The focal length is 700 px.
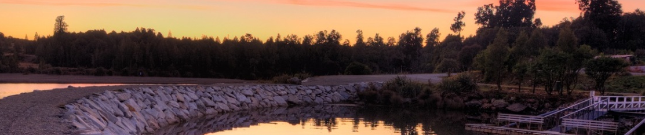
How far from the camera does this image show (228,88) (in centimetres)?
3375

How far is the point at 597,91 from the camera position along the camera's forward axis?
3531 centimetres

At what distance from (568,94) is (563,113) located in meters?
4.99

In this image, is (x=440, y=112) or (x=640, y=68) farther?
(x=640, y=68)

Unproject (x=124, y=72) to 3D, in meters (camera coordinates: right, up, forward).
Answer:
(-17.71, -0.40, 61.44)

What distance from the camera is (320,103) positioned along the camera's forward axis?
3703 cm

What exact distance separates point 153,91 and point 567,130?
49.2ft

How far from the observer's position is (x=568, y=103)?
3088 centimetres

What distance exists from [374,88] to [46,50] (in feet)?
149

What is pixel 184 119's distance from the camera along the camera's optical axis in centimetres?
2508

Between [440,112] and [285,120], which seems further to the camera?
[440,112]

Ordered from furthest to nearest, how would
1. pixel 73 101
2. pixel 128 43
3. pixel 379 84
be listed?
pixel 128 43 > pixel 379 84 > pixel 73 101

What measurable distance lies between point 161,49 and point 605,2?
41.7 m

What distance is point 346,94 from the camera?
39482mm

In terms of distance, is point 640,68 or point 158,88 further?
point 640,68

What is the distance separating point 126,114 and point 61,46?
54.6m

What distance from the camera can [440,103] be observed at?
35191 millimetres

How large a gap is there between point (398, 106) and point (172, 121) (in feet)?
48.6

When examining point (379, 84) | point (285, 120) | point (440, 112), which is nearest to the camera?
point (285, 120)

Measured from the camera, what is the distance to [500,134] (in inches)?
849

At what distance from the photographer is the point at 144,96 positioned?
25407 mm

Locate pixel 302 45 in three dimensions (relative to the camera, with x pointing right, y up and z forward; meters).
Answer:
(-1.97, 2.15, 68.72)

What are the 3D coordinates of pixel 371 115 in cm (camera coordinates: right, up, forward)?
(205, -201, 2996)
